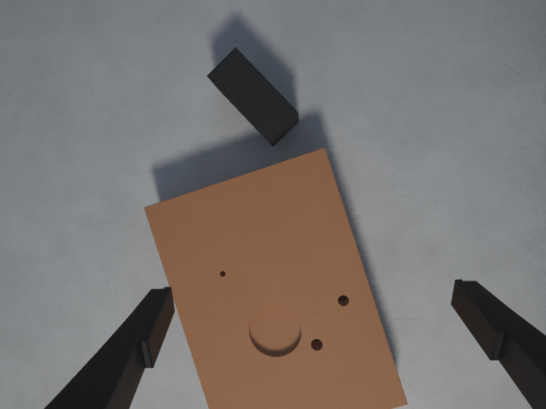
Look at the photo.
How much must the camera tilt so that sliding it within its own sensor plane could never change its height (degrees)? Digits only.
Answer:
5
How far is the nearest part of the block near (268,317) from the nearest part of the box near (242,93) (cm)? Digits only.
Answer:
1.7
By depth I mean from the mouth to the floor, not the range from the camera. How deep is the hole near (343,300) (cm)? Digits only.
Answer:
1.4
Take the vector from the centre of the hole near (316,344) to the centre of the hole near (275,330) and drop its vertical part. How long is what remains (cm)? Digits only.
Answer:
3.3
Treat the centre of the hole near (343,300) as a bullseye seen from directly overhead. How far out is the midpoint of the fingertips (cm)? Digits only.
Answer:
5.5
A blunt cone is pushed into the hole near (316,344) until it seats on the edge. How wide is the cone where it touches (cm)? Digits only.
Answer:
0.9
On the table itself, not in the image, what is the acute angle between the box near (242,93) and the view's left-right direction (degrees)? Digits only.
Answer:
46
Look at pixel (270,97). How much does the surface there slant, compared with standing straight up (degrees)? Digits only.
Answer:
90
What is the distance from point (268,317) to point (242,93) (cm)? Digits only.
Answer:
17.1
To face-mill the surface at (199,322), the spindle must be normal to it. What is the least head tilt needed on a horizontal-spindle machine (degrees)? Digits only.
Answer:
90
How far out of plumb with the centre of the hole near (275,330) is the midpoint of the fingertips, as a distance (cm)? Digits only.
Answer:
7.7
